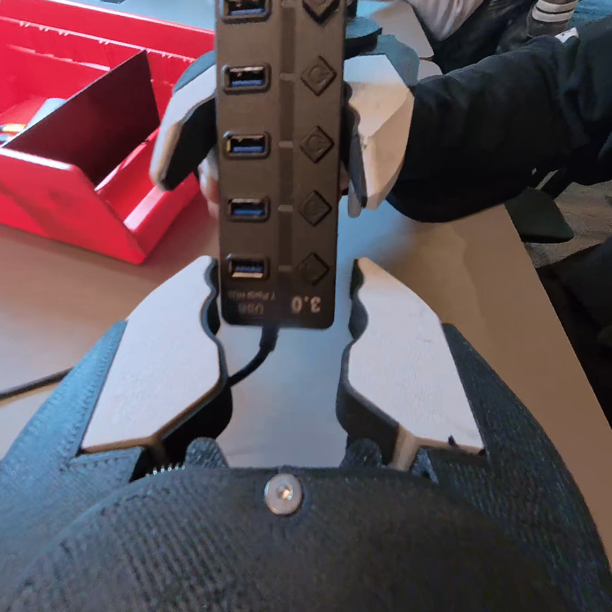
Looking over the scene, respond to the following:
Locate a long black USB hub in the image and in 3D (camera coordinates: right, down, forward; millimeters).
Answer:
[278,103], at (-10, -71, 101)

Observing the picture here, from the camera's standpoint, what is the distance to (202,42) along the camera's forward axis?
26.3cm

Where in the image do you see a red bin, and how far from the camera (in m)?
(36, 191), 0.184 m

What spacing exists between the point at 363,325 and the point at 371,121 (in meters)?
0.066

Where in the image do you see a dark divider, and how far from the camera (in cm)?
(96,112), 24.8 cm

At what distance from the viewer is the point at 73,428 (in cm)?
6.2

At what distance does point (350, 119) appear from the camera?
4.29 inches

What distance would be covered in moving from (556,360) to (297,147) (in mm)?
262

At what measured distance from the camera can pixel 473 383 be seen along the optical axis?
7.8 cm

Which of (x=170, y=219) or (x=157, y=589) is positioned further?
(x=170, y=219)

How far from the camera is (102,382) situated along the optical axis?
0.232 ft

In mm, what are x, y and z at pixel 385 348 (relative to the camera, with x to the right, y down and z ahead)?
(21, 11, 85)

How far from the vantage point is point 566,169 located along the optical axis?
34.3 centimetres

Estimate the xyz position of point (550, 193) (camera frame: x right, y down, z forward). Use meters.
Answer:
(0.455, -0.216, 0.601)

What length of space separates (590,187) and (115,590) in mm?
2277

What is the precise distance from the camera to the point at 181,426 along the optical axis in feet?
0.214

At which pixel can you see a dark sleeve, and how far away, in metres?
(516, 119), 0.279 metres

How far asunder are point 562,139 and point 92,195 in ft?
1.310

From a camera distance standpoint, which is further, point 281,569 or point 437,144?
point 437,144

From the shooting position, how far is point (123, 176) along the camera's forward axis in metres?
0.297

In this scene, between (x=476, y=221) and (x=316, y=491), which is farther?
(x=476, y=221)
